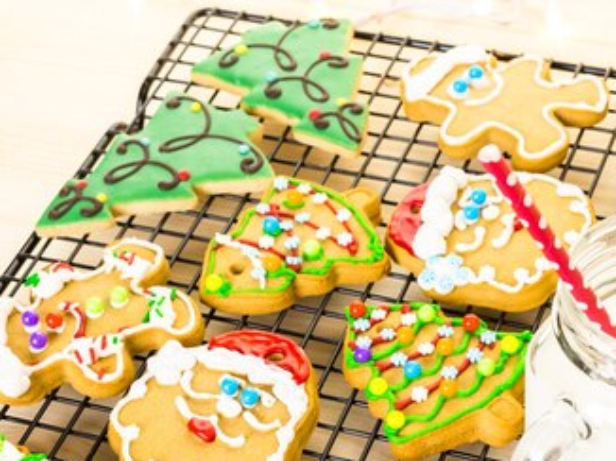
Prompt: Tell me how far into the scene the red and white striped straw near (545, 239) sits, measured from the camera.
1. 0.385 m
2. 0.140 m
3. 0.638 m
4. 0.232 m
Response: 3

